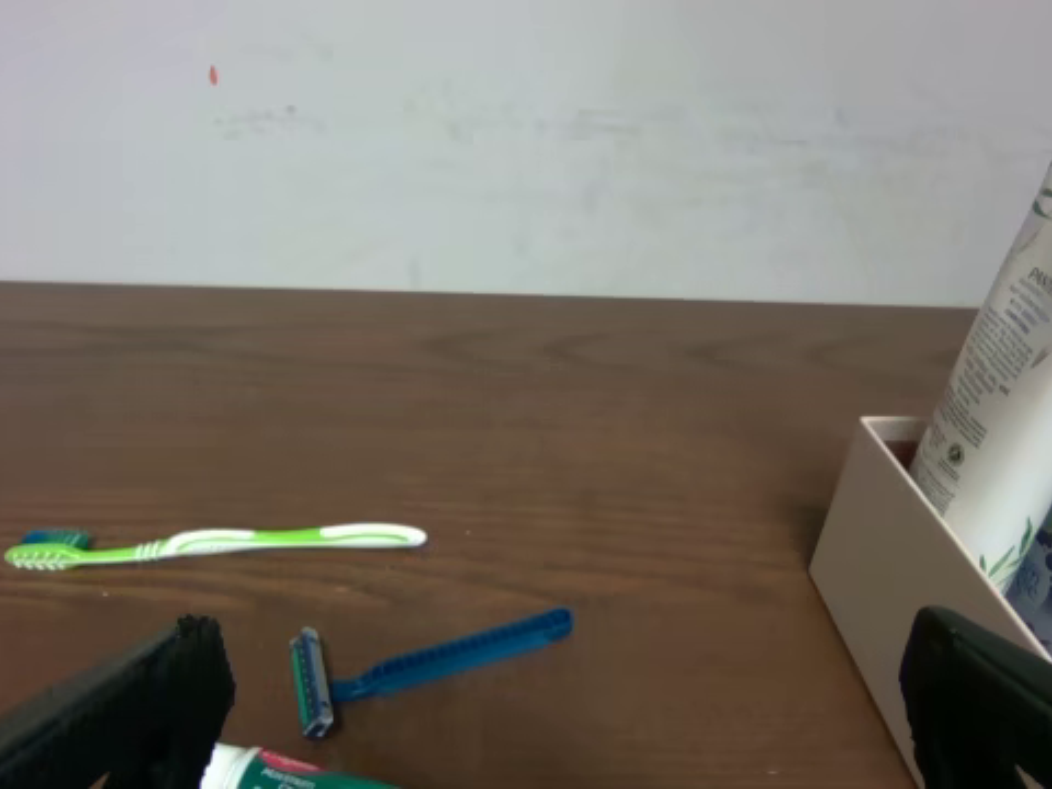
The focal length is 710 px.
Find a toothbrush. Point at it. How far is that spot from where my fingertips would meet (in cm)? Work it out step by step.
Where the fingertips would meet: at (542, 647), depth: about 9.5 cm
Toothbrush: at (53, 549), depth: about 32.8 cm
Ahead = object depth - fingertip depth = 32.8 - 9.5 = 23.3 cm
Right of the fingertips: about -23.0 cm
Down from the fingertips: about 3.8 cm
Straight-line distance = sqrt(ahead^2 + right^2 + down^2) = sqrt(23.3^2 + (-23.0)^2 + 3.8^2) = 33.0 cm
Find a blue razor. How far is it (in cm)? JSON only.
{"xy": [502, 643], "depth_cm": 30.3}
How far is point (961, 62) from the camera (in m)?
0.55
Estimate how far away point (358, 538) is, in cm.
35.1
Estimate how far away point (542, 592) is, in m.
0.33
